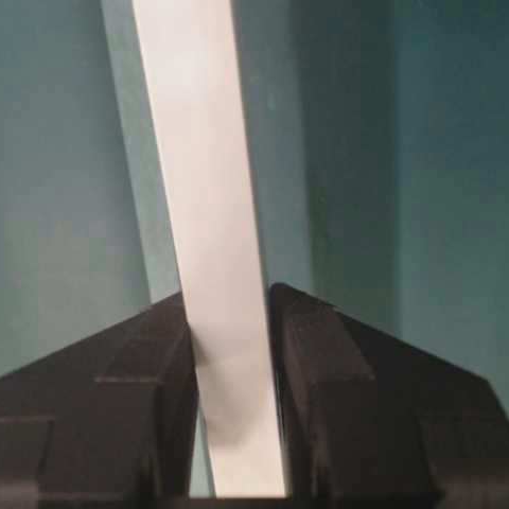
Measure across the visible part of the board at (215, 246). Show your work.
Physical span ~ 1.5 cm
Opposite edges: (175, 252), (257, 241)
Span in pixels = sqrt((257 - 175)**2 + (252 - 241)**2) = 83 px
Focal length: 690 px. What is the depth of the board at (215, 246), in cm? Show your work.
Distance from the camera = focal length * physical span / span in pixels = 690 * 1.5 / 83 = 12.5 cm
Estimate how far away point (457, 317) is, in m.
0.27
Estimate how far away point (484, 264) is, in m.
0.26
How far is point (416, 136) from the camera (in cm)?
23.6
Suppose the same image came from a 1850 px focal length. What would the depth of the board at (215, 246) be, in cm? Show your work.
Distance from the camera = focal length * physical span / span in pixels = 1850 * 1.5 / 83 = 33.4 cm
